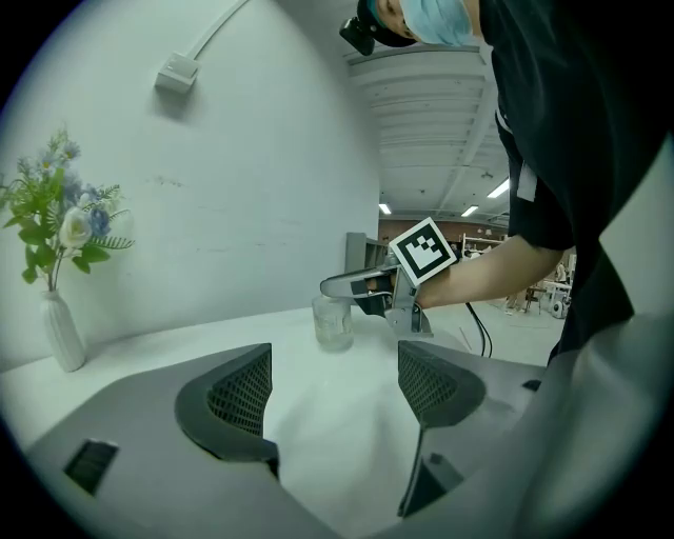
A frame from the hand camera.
- What's the camera's distance to the spot at 309,336, in centimetres? Return JSON.
- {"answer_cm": 33.2}
- What's the camera's distance to the small bottle at 334,321, in centimetres? Return JSON.
- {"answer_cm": 25.4}
- What's the camera's distance to the spot at 432,202, in centimetres? Return JSON.
- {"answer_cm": 398.3}
- What's the camera's distance to the spot at 437,381, in centimetres? Return JSON.
- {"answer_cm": 5.2}
- What's the camera's distance to the spot at 275,210, in centimetres? Return JSON.
- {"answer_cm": 54.4}
